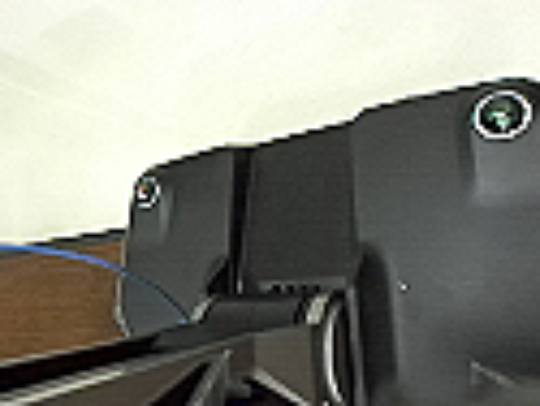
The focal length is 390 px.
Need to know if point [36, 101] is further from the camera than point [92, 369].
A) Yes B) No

A

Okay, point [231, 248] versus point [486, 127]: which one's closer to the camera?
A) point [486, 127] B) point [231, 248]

A

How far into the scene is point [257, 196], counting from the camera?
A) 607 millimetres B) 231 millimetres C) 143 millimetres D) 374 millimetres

A

